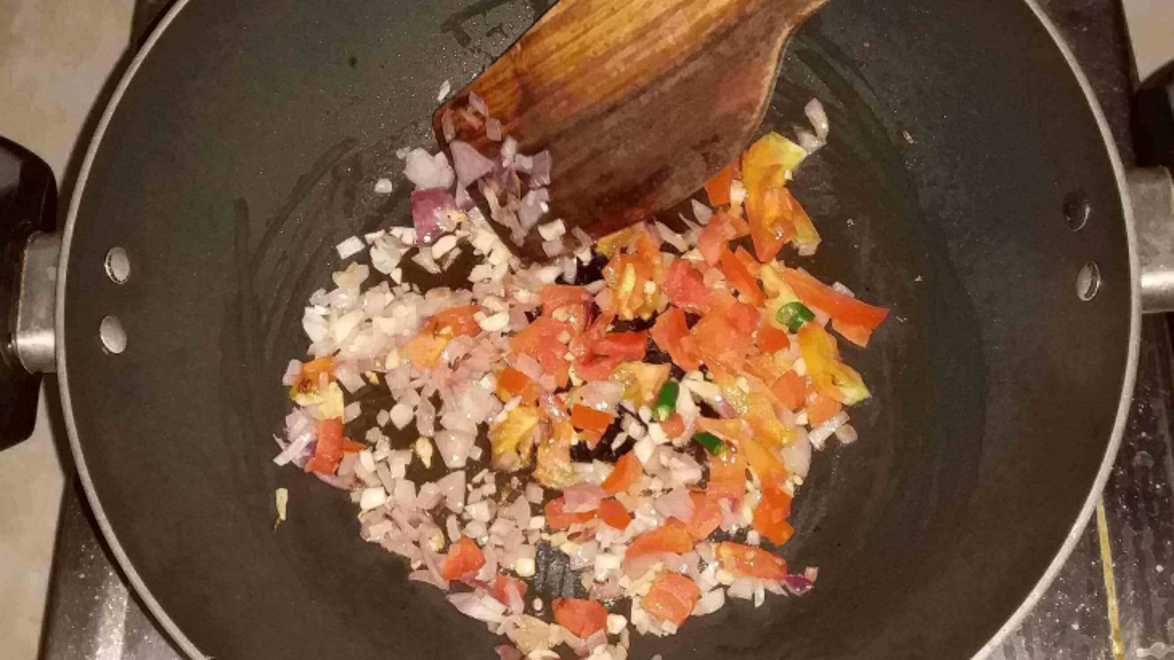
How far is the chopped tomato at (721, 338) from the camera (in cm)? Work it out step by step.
Opposite edges: (734, 301), (734, 374)
Actual size ~ 2.2 cm
Apparent size = 374 - 301 = 73 px
Focal length ~ 1210 px
Depth = focal length * actual size / apparent size = 1210 * 2.2 / 73 = 36.5 cm
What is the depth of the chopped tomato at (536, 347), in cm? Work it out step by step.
Opposite edges: (556, 320), (556, 386)
Actual size ~ 2.0 cm
Apparent size = 386 - 320 = 66 px
Depth = focal length * actual size / apparent size = 1210 * 2.0 / 66 = 36.7 cm
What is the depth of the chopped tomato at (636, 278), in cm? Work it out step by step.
Opposite edges: (634, 227), (633, 319)
Actual size ~ 2.8 cm
Apparent size = sqrt((634 - 633)**2 + (319 - 227)**2) = 92 px
Depth = focal length * actual size / apparent size = 1210 * 2.8 / 92 = 36.8 cm
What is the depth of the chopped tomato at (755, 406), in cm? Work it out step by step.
Opposite edges: (728, 373), (786, 445)
Actual size ~ 2.8 cm
Apparent size = sqrt((786 - 728)**2 + (445 - 373)**2) = 92 px
Depth = focal length * actual size / apparent size = 1210 * 2.8 / 92 = 36.8 cm
